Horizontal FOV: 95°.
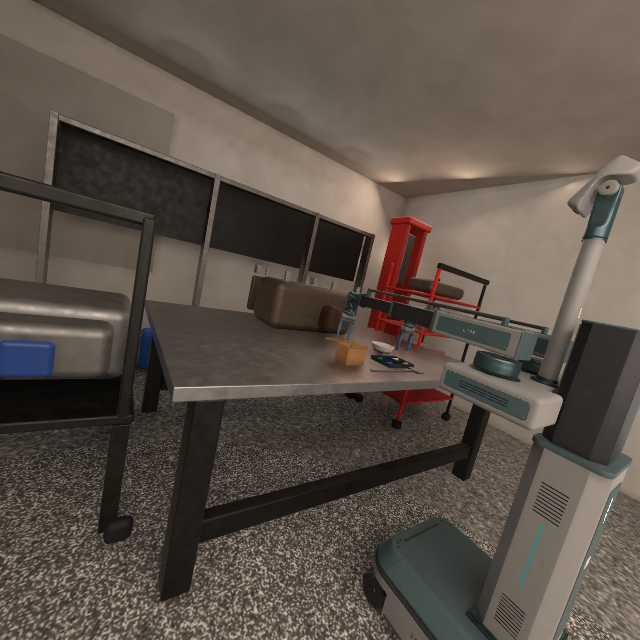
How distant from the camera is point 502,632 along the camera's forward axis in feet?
2.90

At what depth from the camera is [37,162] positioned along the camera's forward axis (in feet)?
8.15

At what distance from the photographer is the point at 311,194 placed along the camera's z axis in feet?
13.03

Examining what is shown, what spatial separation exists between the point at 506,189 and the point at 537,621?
13.360 feet

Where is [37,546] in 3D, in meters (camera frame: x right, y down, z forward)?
(-1.081, 0.867, 1.119)

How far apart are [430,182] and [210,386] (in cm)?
419.6

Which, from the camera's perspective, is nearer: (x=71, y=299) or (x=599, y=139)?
(x=71, y=299)

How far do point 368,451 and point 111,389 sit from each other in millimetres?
1801

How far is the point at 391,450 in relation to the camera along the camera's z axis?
239.0 cm

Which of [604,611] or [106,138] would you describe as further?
[106,138]

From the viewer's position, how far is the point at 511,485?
227.4cm

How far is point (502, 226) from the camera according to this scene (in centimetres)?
359.5

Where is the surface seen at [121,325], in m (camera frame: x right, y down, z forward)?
(-0.836, 0.023, 1.232)

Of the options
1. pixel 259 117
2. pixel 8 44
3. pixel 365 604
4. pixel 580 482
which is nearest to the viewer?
pixel 580 482

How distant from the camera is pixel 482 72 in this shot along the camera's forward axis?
201.9 centimetres

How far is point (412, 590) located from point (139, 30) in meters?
3.98

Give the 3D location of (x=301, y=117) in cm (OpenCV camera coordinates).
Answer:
(-19.7, -215.9, 311.8)

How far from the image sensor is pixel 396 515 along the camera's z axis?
1.69 m

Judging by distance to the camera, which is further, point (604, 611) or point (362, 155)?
point (362, 155)

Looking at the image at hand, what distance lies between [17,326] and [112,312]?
0.985 feet

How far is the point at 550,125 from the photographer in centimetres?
238.8

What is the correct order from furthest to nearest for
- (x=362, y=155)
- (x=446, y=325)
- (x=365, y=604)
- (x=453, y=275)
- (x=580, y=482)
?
(x=453, y=275) → (x=362, y=155) → (x=365, y=604) → (x=446, y=325) → (x=580, y=482)

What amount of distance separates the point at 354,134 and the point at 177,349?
3.12 metres
